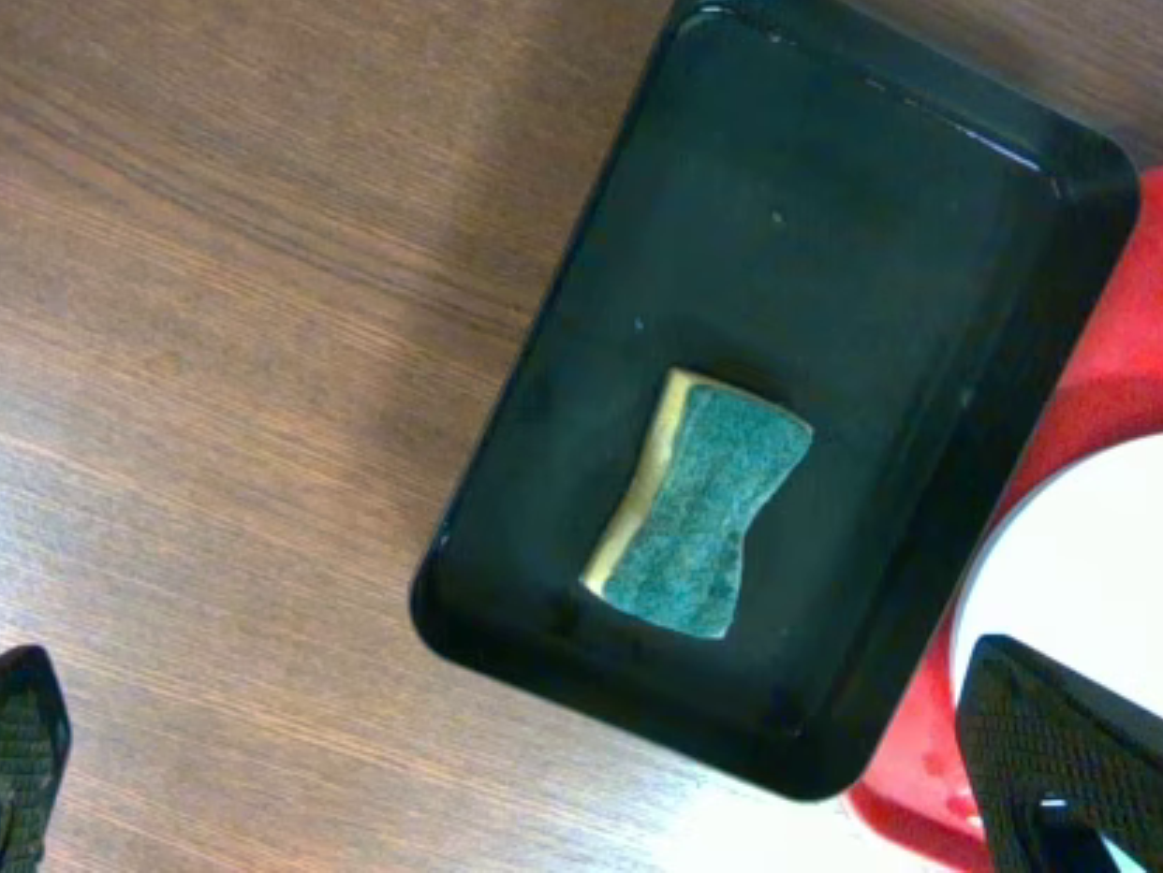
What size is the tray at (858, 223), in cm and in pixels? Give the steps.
Physical span ≈ 28.0 cm
Endpoints: (627, 729), (930, 53)
Span in pixels = √((930 − 627)² + (729 − 53)²) = 741 px
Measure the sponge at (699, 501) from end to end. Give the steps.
Physical span ≈ 9.2 cm
Endpoints: (648, 622), (745, 395)
Span in pixels = √((745 − 648)² + (622 − 395)²) = 247 px
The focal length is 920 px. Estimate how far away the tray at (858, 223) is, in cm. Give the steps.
Depth = focal length × physical span ÷ span in pixels = 920 × 28.0 ÷ 741 = 34.8 cm
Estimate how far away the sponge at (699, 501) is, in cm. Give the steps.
Depth = focal length × physical span ÷ span in pixels = 920 × 9.2 ÷ 247 = 34.3 cm
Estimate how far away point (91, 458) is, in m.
0.353
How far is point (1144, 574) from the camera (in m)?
0.381
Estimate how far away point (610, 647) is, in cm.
37.0
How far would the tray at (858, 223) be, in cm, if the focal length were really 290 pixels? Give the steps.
Depth = focal length × physical span ÷ span in pixels = 290 × 28.0 ÷ 741 = 11.0 cm
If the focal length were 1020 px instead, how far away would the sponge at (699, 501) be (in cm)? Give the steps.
Depth = focal length × physical span ÷ span in pixels = 1020 × 9.2 ÷ 247 = 38.0 cm
